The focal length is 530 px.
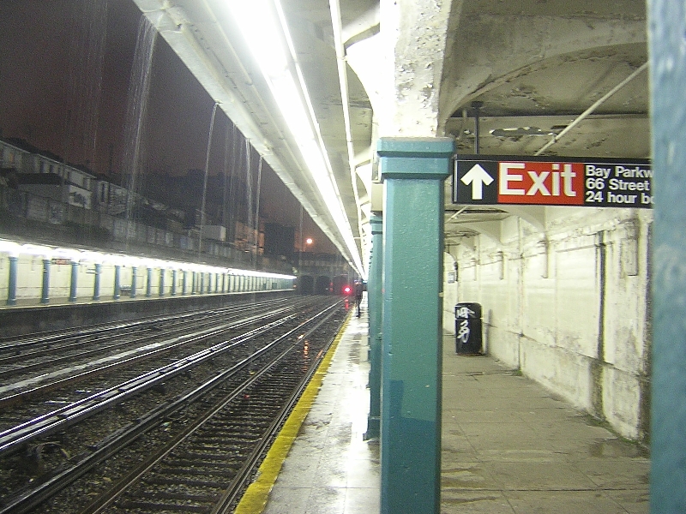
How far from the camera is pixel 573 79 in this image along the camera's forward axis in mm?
4969

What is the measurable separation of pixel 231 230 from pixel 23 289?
5649 cm

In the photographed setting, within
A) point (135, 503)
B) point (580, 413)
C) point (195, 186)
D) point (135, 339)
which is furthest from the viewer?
point (195, 186)

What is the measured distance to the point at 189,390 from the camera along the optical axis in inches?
396

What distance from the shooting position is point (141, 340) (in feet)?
57.1

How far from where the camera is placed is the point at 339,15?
358cm

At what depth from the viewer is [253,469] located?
562 centimetres

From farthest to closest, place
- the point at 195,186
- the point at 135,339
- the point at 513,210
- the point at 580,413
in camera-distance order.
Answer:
the point at 195,186 > the point at 135,339 > the point at 513,210 > the point at 580,413

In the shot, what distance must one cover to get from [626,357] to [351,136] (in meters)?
4.16

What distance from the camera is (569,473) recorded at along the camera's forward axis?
16.6ft

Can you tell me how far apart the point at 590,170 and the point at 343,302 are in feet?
169

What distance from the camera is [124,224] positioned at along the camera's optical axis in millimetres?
26688

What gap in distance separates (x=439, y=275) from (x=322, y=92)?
3.34 m

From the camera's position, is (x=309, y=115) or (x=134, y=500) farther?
(x=309, y=115)

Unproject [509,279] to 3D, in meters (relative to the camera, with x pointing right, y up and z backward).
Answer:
(3.69, -0.50, -11.63)

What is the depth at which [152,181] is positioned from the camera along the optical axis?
214 feet

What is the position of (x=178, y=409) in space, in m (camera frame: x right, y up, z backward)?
(-2.65, -2.47, -8.46)

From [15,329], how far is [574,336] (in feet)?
58.1

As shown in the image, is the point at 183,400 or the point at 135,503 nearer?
the point at 135,503

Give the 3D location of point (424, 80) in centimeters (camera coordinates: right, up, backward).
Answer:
(51, 110, -327)

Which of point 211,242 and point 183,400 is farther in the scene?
point 211,242

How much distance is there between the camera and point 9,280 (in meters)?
19.0

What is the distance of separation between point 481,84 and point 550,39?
0.57 m
